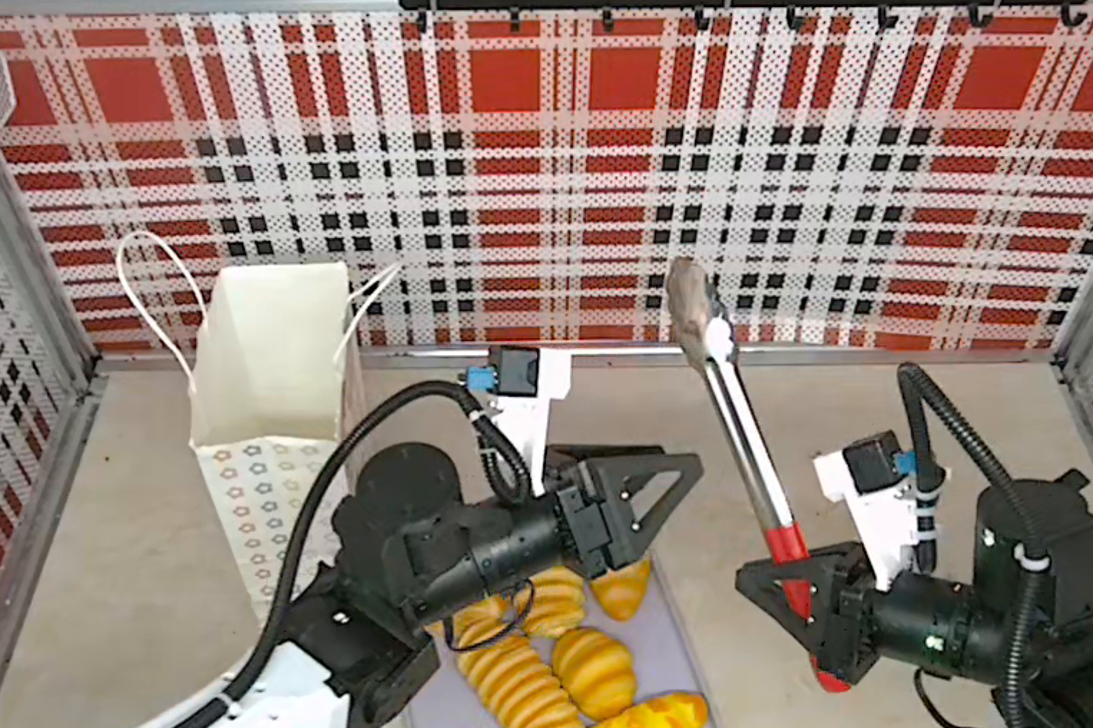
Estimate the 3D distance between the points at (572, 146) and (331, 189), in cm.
25.9
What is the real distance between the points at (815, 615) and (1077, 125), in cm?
66.9
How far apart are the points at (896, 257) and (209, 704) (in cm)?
95.0
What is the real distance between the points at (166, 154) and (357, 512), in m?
0.667
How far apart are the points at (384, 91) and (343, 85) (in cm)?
4.0
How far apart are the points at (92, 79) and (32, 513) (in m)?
0.470
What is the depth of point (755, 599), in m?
0.715
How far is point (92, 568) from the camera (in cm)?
105.3
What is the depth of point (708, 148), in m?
1.077
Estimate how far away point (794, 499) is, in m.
0.691
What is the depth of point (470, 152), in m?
1.079
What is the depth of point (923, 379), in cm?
54.4
